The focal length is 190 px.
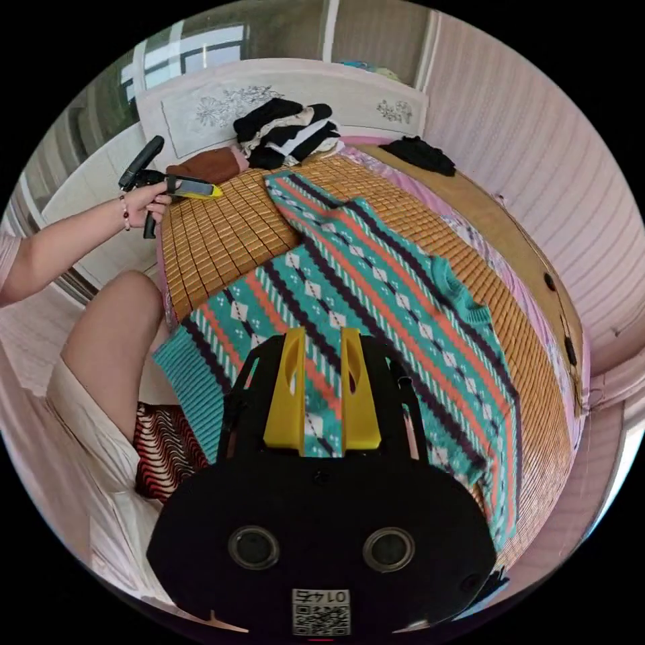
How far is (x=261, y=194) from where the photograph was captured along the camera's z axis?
1.774 ft

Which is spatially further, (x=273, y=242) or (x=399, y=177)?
(x=399, y=177)

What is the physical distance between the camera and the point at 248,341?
1.104 feet

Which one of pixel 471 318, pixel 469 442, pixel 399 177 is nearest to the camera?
pixel 469 442

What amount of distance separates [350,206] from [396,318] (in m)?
0.370

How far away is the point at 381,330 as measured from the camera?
0.377 meters

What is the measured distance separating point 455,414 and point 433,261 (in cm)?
40.5

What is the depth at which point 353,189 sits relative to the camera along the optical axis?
0.598 meters

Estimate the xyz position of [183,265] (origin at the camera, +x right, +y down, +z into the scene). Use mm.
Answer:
(-376, -175, 407)

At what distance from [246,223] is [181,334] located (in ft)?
1.191

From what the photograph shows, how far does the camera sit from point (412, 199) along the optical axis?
626mm

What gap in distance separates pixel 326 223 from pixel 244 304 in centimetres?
32.1

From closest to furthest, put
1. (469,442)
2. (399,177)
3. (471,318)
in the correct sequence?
(469,442) → (471,318) → (399,177)

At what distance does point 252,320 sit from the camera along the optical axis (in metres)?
0.353

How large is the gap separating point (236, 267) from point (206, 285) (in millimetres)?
85

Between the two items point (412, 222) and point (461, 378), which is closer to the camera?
point (461, 378)

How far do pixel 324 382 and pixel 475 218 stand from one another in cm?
108.7

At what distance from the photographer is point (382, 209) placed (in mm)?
560

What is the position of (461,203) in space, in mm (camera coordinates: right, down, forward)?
(748, -683, 719)

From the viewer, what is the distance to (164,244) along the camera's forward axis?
1.419 ft

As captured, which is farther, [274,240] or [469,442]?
[274,240]

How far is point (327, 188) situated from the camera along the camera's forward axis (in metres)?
0.581

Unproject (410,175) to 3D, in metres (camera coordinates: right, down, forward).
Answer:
(0.468, -0.830, 0.747)
